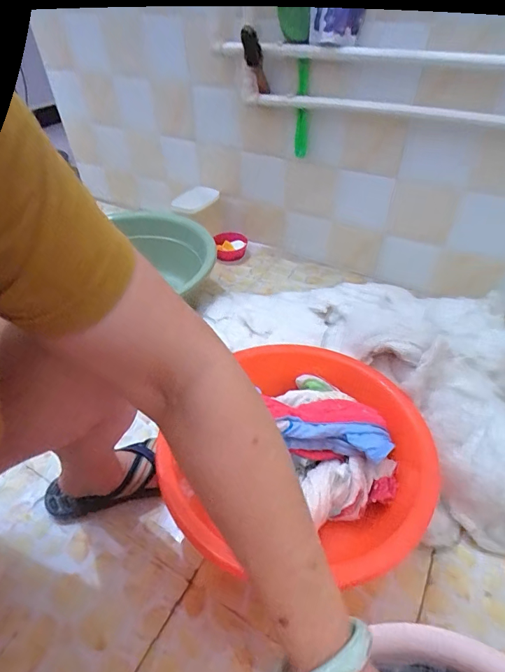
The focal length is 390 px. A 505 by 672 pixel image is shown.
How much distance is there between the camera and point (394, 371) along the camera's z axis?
71.6 centimetres

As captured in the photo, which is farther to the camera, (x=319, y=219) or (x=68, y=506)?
(x=319, y=219)

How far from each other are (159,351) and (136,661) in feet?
1.640

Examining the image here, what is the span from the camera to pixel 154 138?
117.2cm

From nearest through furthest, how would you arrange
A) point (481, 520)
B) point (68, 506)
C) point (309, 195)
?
point (481, 520) → point (68, 506) → point (309, 195)

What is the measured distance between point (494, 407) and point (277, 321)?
1.371ft

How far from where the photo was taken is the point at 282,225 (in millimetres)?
1184

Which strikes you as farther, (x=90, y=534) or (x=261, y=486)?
(x=90, y=534)

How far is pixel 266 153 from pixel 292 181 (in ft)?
0.334

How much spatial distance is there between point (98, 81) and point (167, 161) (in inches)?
11.49

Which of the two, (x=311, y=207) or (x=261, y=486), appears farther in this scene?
(x=311, y=207)

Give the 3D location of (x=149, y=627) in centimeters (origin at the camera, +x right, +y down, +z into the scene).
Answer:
(-14.2, 40.1, 53.7)

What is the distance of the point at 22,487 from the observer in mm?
681

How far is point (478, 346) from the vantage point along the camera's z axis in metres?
0.776

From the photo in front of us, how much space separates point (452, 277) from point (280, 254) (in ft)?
1.577

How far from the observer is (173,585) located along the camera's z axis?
576 mm

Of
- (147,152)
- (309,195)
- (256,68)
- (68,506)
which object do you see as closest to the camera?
(68,506)

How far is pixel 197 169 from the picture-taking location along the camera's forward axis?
1154 mm

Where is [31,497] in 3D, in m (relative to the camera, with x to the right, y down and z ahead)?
(-0.382, 0.280, 0.676)

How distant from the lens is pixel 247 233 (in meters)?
1.246

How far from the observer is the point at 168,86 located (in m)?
1.041

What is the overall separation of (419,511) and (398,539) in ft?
0.147

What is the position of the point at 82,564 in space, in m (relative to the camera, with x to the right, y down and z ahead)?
(-0.260, 0.350, 0.596)
